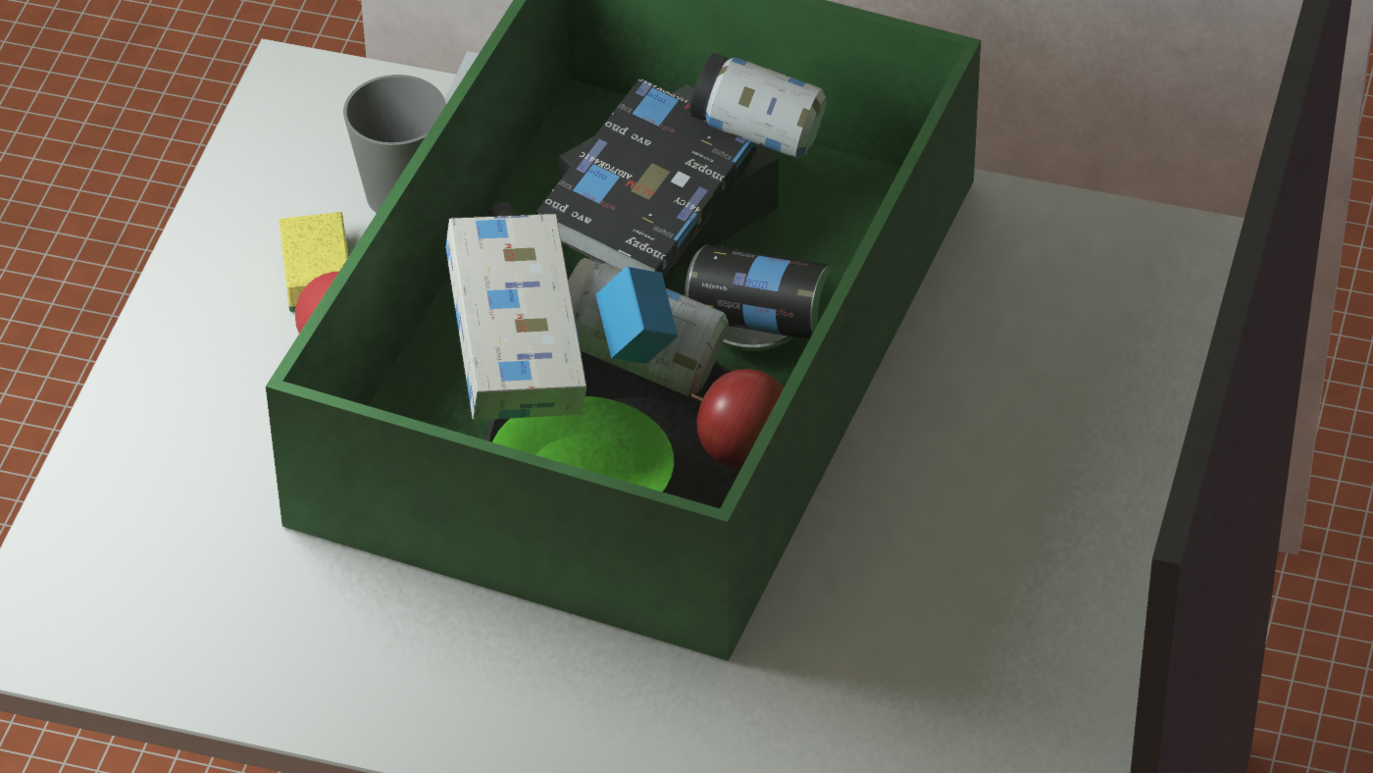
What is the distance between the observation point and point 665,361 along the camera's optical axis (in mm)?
3590

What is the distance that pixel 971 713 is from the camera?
3.46 meters

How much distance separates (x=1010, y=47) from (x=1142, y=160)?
0.18m

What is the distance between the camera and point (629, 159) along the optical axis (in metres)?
3.74

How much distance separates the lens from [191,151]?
5003 mm

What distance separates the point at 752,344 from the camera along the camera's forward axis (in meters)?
3.69

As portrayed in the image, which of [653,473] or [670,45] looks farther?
[670,45]

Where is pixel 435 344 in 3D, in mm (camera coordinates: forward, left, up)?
(3736, 217, 36)

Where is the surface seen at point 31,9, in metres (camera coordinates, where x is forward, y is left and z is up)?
(5.176, 0.785, 0.452)

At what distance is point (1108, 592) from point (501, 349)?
0.54 metres

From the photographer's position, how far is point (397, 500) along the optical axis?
3513mm

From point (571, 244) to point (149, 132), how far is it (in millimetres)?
1420

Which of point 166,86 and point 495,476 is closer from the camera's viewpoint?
point 495,476

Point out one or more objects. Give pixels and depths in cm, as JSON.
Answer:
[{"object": "block", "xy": [636, 315], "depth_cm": 352.1}, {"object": "can", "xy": [762, 289], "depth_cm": 365.3}]

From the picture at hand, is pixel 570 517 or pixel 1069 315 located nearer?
pixel 570 517

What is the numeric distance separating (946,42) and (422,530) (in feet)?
2.12

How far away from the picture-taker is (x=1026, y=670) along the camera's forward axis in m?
3.48

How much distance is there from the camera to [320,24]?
5152 millimetres
